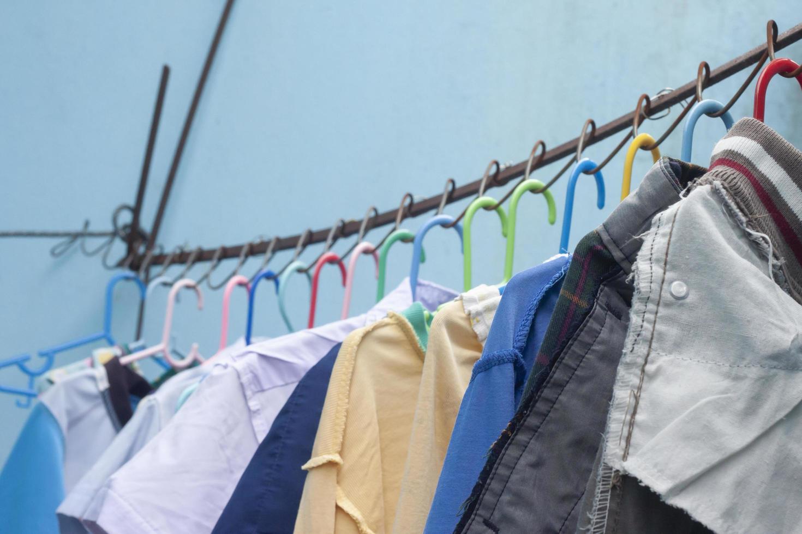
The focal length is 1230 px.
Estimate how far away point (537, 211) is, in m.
1.58
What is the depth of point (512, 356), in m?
0.78
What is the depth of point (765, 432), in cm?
65.5
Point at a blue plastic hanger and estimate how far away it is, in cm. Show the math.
Location: (570, 194)
Edge pixels: (560, 250), (592, 160)
Size in pixels = √((592 − 560)² + (250 − 160)²) = 96 px
Real size ≈ 7.2 cm
Distance from the camera = focal length × real size ÷ size in pixels = 1230 × 7.2 ÷ 96 = 92.2 cm
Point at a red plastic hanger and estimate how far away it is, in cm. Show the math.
Location: (317, 279)
Edge pixels: (307, 327), (334, 253)
Size in pixels = √((334 − 307)² + (327 − 253)²) = 79 px
Real size ≈ 7.4 cm
Distance from the camera = focal length × real size ÷ size in pixels = 1230 × 7.4 ÷ 79 = 115.2 cm
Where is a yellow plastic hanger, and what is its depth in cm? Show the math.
Location: (631, 158)
Edge pixels: (621, 199), (648, 134)
Size in pixels = √((648 − 621)² + (199 − 134)²) = 70 px
Real size ≈ 5.0 cm
Distance from the camera = focal length × real size ÷ size in pixels = 1230 × 5.0 ÷ 70 = 87.9 cm
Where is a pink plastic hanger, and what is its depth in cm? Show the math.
Location: (166, 332)
Edge pixels: (160, 356), (193, 280)
Size in pixels = √((193 − 160)² + (356 − 280)²) = 83 px
Real size ≈ 9.0 cm
Distance from the camera = focal length × real size ÷ size in pixels = 1230 × 9.0 ÷ 83 = 133.4 cm
